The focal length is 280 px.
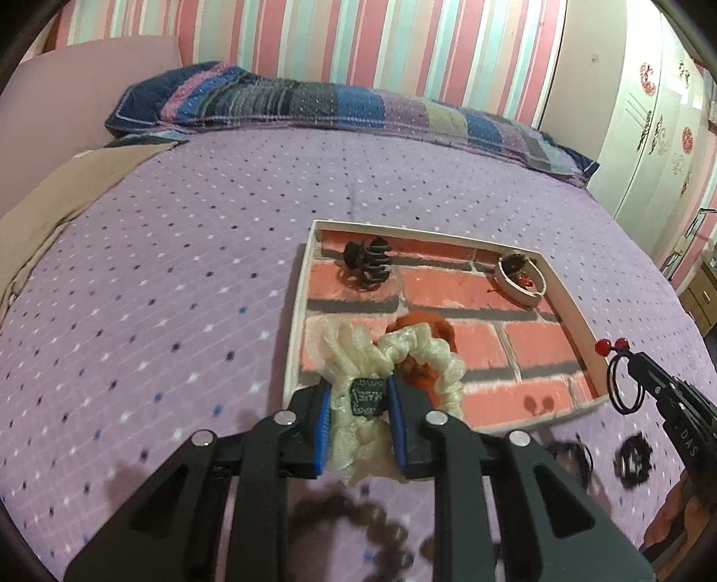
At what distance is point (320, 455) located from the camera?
66 millimetres

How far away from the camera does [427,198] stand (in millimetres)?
471

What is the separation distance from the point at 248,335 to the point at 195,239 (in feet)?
0.593

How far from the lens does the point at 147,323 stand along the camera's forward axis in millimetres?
210

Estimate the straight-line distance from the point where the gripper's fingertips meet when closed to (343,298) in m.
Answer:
0.146

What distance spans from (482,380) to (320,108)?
92.4cm

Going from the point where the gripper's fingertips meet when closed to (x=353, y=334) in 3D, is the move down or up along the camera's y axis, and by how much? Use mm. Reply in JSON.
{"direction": "up", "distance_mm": 18}

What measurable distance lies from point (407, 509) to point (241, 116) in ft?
3.457

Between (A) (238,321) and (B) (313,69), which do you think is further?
(B) (313,69)

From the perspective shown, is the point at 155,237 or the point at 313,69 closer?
the point at 155,237

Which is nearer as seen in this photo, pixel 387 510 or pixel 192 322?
pixel 387 510

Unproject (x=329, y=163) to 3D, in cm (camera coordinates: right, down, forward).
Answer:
(-6.5, -28.4, 55.3)

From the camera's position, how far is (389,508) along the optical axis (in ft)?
0.466

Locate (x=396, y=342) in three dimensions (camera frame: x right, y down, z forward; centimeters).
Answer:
(1.6, 2.0, 11.3)

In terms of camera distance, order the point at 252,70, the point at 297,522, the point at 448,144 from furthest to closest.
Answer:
the point at 252,70
the point at 448,144
the point at 297,522

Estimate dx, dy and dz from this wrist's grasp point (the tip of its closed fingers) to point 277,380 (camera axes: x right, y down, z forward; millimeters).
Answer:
(-63, 33, 70)

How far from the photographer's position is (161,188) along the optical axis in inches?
16.08

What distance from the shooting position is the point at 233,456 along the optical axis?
6.1cm

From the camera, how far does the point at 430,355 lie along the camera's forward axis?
0.379 feet

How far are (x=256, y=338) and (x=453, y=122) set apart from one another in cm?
101.4

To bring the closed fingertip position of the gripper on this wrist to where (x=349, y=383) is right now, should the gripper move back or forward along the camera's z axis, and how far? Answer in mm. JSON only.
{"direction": "back", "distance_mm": 24}

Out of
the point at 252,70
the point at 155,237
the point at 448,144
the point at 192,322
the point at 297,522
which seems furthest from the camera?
the point at 252,70

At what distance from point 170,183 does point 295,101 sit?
0.574m

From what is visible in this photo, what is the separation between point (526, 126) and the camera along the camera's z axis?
1195mm

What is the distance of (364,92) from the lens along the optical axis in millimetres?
823

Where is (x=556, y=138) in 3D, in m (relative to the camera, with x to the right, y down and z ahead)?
(1.203, -0.950, 1.158)

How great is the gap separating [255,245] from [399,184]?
31.5cm
